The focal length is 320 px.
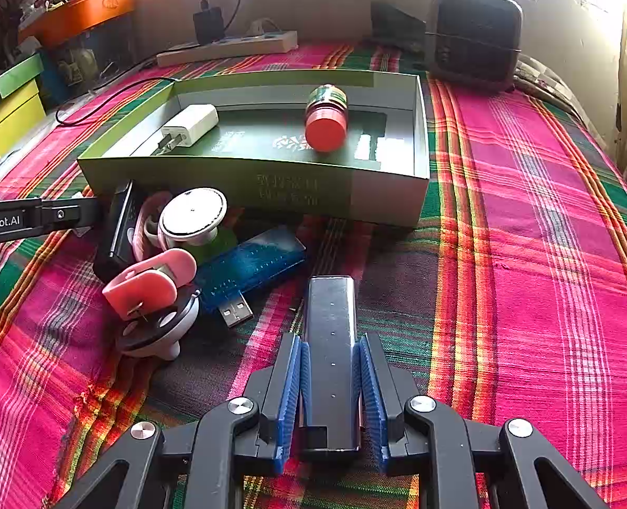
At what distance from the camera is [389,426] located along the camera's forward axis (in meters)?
0.070

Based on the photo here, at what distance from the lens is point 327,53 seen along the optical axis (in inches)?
16.74

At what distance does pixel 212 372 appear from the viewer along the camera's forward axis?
12.3cm

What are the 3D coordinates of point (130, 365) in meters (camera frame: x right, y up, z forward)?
(-0.084, -0.050, 0.124)

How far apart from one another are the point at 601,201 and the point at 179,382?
317 mm

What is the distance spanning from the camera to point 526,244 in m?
0.158

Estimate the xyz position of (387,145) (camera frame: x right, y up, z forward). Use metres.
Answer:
(0.053, 0.079, 0.221)

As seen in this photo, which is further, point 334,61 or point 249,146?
point 334,61

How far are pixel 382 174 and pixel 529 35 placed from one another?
52.9cm

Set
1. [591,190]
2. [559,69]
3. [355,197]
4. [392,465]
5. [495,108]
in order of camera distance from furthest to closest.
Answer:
[559,69] > [495,108] > [591,190] > [355,197] > [392,465]

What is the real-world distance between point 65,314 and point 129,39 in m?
0.710

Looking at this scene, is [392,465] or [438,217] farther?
[438,217]

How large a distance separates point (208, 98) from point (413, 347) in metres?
0.290

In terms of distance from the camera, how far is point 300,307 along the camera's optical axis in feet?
0.467

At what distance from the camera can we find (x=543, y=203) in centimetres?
18.1

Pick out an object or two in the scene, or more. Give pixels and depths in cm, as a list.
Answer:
- dark metal bar (332, 331): 12.0 cm

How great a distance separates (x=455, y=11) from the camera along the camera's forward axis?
26.6cm

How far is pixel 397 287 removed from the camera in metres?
0.146
